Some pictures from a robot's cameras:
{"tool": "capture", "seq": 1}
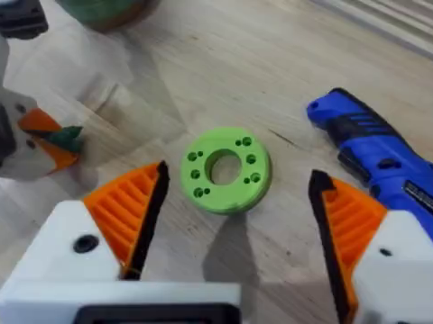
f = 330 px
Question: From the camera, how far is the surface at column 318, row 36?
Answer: approx. 36.2 centimetres

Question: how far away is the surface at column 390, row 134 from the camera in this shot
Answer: approx. 27.4 centimetres

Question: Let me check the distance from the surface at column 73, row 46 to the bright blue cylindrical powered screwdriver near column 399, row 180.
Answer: approx. 43.1 centimetres

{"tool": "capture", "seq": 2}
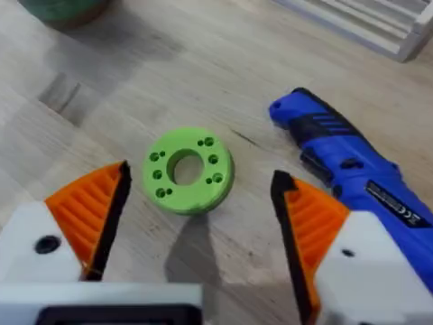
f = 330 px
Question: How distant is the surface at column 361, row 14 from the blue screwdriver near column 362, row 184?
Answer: approx. 19.0 centimetres

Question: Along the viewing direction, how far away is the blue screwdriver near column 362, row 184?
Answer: approx. 26.9 centimetres

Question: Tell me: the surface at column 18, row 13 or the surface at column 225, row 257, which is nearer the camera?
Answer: the surface at column 225, row 257

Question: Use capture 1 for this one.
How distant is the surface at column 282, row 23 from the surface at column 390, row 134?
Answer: approx. 18.9 centimetres

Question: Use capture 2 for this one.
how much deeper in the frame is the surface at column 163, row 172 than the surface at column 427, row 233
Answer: approx. 7.8 centimetres

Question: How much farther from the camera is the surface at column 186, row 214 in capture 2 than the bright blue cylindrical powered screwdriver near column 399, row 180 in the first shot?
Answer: 6.4 centimetres

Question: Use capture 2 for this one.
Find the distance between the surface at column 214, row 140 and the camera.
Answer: approx. 32.4 centimetres

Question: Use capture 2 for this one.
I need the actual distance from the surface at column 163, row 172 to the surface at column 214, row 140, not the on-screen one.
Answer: approx. 5.9 centimetres

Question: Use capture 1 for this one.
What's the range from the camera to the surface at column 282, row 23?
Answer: approx. 38.0 centimetres

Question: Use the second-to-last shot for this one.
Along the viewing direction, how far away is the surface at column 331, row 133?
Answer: approx. 30.1 centimetres

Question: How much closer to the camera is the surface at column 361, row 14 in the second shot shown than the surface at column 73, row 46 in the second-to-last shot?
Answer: 10.9 centimetres

